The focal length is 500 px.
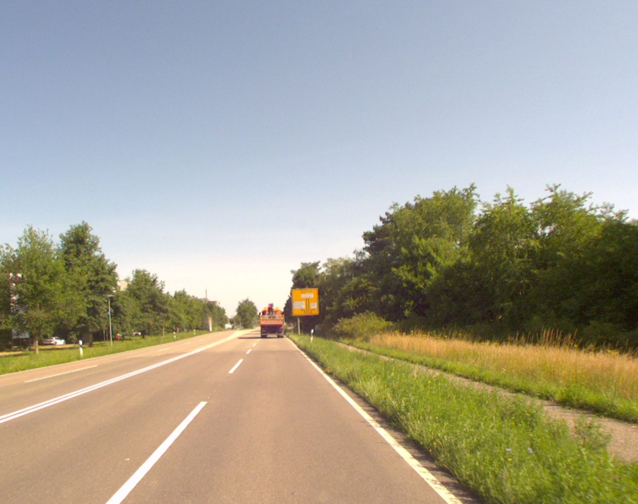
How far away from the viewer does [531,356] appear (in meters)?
13.4

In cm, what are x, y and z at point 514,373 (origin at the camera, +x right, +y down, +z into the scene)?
(435, 276, 1149)

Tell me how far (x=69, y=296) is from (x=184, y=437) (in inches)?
1618

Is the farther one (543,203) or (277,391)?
(543,203)

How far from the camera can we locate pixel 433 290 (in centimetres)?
3871

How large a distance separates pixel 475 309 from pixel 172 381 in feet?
86.3

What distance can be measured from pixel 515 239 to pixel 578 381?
2276 centimetres

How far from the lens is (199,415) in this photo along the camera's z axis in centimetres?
814

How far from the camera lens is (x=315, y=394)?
1054 centimetres

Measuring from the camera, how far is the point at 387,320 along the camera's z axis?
44.6m

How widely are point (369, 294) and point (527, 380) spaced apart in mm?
34576

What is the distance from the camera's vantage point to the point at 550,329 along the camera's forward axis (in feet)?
88.2

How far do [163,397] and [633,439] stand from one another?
27.2ft

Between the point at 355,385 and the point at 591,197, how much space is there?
2517 cm

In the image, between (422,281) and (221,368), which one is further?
(422,281)

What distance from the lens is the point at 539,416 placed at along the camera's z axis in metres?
6.23

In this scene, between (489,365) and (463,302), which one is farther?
(463,302)

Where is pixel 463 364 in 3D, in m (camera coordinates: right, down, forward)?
(4.56, 3.65, 16.26)

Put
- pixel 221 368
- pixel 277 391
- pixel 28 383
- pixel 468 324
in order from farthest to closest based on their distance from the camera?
pixel 468 324 > pixel 221 368 > pixel 28 383 > pixel 277 391

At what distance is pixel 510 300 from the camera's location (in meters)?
31.7

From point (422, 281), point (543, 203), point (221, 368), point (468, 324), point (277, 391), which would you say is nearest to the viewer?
point (277, 391)

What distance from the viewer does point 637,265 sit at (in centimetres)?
2658

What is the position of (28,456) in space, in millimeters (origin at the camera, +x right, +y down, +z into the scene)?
(-3467, 2382, 5326)
